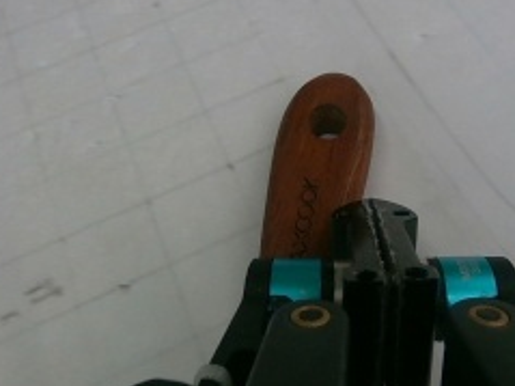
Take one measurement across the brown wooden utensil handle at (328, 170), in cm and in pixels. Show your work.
True span ≈ 2.0 cm
Endpoints: (272, 161), (366, 176)
Span in pixels = √((366 − 272)² + (176 − 161)²) = 95 px
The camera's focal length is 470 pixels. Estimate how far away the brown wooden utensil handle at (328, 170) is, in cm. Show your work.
Distance = focal length × true span ÷ span in pixels = 470 × 2.0 ÷ 95 = 9.9 cm
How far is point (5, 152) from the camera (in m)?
0.132
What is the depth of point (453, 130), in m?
0.126
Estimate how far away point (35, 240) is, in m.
0.121
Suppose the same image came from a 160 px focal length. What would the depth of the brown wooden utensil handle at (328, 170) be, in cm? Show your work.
Distance = focal length × true span ÷ span in pixels = 160 × 2.0 ÷ 95 = 3.4 cm
